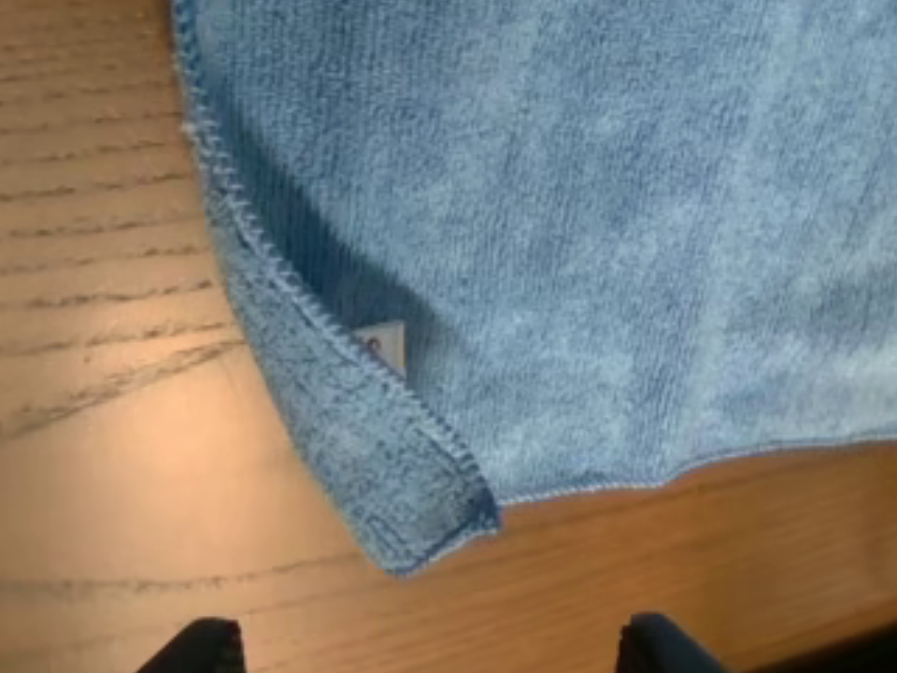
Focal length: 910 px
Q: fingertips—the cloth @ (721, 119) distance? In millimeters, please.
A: 160 millimeters.
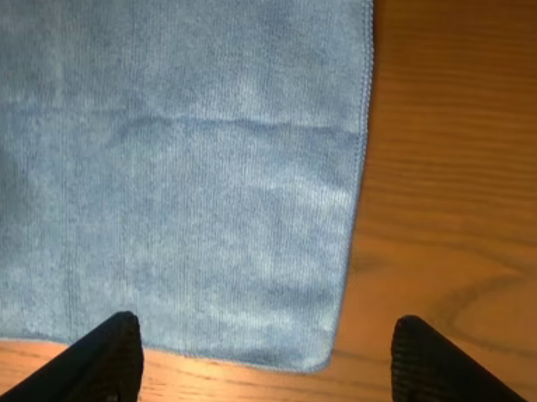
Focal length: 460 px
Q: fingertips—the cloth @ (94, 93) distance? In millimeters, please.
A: 201 millimeters.
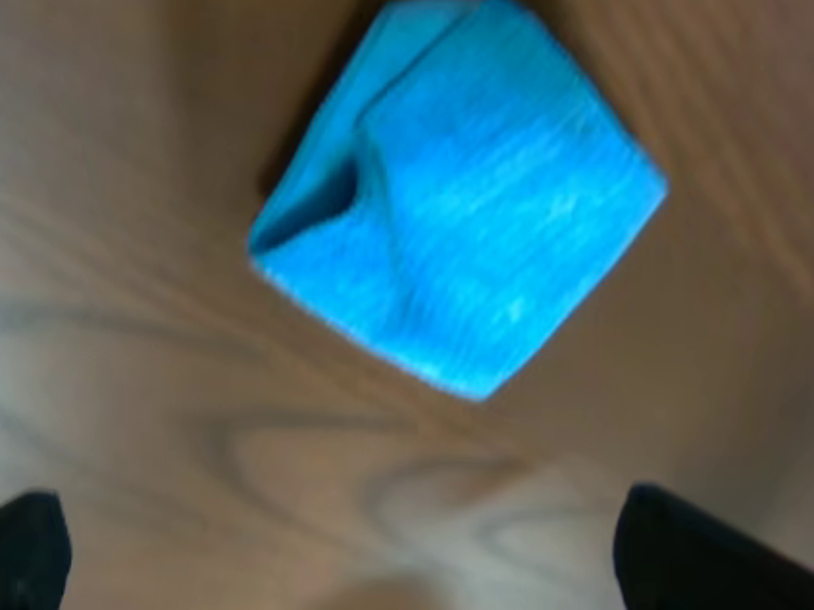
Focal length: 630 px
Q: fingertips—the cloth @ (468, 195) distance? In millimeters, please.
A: 164 millimeters.
